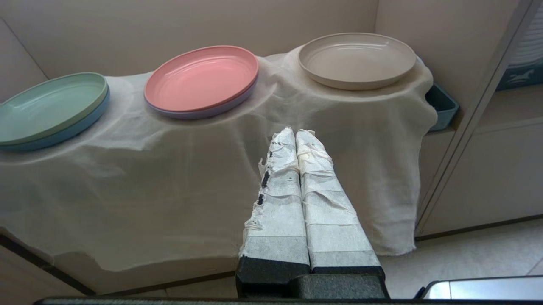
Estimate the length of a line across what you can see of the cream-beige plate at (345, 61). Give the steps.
Real size ≈ 19.8 cm
Edge pixels: (299, 63), (416, 59)
Apparent size = √((416 − 299)² + (63 − 59)²) = 117 px
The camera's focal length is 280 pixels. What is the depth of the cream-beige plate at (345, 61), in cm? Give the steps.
Distance = focal length × real size / apparent size = 280 × 19.8 / 117 = 47.4 cm
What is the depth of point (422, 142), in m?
0.480
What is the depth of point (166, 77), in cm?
50.8
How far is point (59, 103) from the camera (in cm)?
49.6
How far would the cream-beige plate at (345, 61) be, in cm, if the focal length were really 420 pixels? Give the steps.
Distance = focal length × real size / apparent size = 420 × 19.8 / 117 = 71.1 cm
